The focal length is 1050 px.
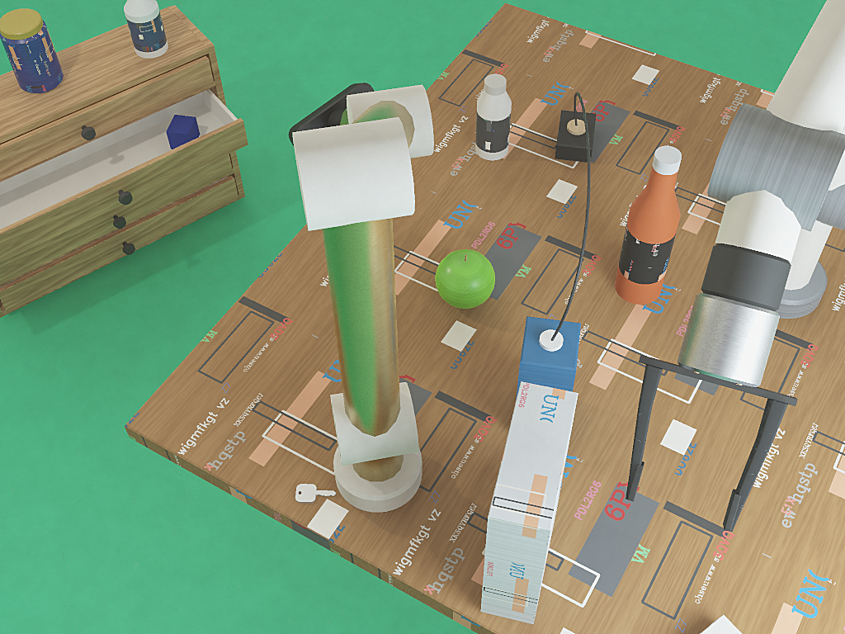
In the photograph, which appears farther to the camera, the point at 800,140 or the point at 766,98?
the point at 766,98

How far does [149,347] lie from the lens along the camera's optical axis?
2.21 metres

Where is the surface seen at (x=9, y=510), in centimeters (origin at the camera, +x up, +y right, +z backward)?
(-36.5, -77.9, -197.5)

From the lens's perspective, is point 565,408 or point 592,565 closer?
point 565,408

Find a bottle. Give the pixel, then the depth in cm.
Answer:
(493, 119), 145.0 cm

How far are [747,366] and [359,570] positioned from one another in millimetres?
1215

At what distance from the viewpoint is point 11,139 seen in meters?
2.09

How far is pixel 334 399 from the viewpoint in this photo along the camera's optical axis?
1.09 meters

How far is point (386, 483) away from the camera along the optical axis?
45.16 inches

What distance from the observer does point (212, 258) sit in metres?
2.36

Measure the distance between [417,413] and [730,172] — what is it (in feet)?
1.79

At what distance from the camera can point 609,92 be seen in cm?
160.0

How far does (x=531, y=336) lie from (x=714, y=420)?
10.56 inches

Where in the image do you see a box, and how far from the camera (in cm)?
[526, 501], 93.3 cm

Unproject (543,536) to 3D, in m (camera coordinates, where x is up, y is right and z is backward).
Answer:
(-0.194, 0.107, -0.927)

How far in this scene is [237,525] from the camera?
1950 millimetres

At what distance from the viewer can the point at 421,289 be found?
4.471ft

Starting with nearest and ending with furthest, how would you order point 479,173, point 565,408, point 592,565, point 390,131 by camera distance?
point 390,131
point 565,408
point 592,565
point 479,173

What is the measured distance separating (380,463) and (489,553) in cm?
18.6
